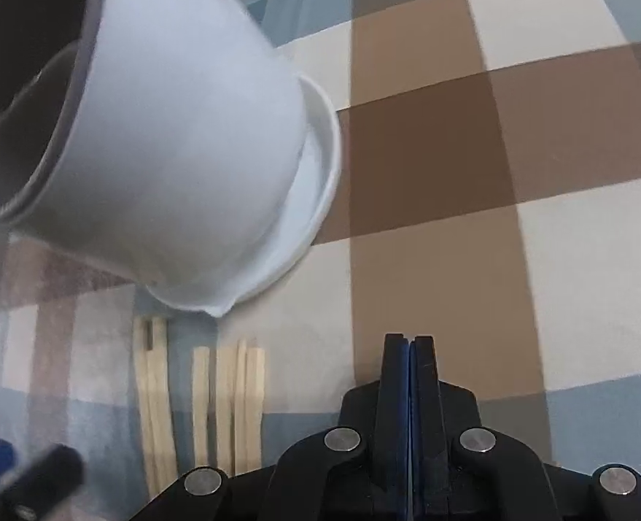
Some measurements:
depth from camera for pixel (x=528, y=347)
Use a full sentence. Looking through the camera, pixel (x=528, y=347) is about 12.6 cm away.
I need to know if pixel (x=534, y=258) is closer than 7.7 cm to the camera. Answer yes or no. no
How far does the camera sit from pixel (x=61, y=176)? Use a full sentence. The estimated depth of pixel (x=61, y=176) from the camera is 9.7 cm.
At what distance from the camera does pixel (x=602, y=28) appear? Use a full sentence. Along the camera's viewing axis, pixel (x=602, y=28) is 14.4 cm out.
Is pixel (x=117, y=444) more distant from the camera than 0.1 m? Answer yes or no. yes
